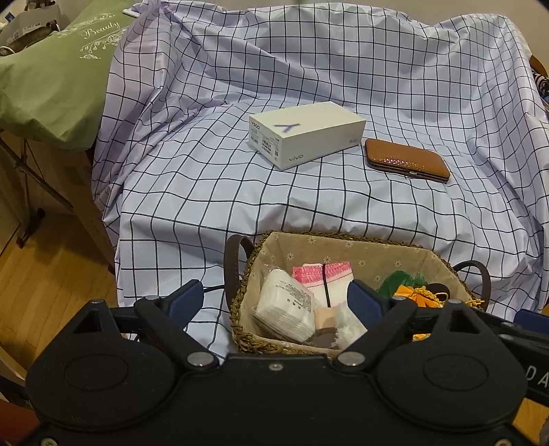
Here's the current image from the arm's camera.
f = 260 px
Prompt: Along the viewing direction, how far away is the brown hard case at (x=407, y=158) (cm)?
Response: about 37.8 centimeters

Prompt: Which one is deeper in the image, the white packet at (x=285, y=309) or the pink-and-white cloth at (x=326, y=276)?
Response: the pink-and-white cloth

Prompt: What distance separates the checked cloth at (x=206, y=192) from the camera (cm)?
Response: about 33.3 centimeters

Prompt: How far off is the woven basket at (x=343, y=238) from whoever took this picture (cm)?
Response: about 30.7 centimeters

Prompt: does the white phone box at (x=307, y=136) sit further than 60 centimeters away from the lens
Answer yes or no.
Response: no

